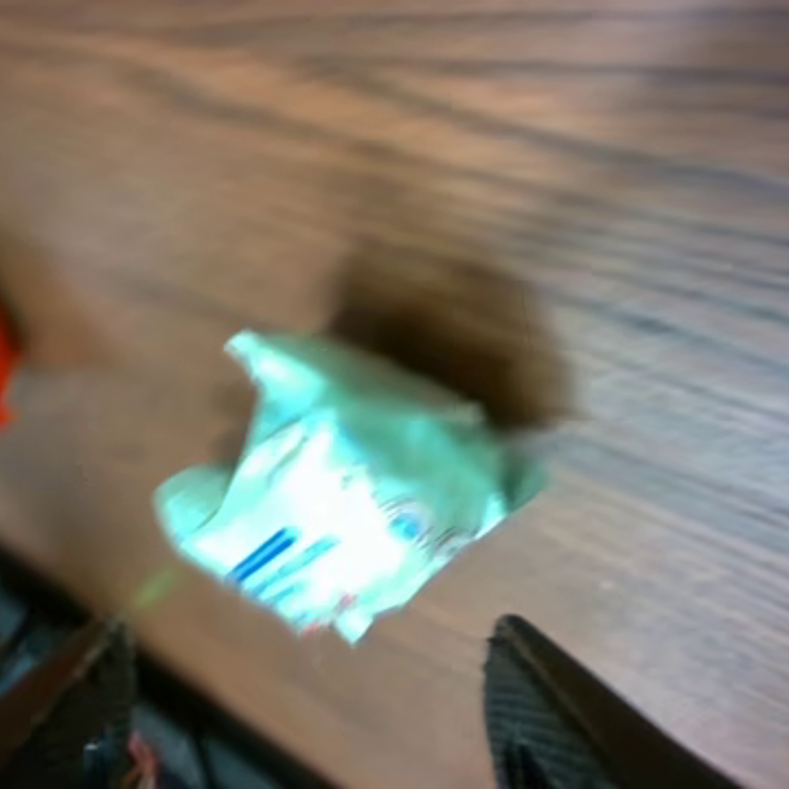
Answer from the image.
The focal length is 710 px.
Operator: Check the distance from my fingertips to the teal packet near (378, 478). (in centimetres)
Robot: 5.7 cm
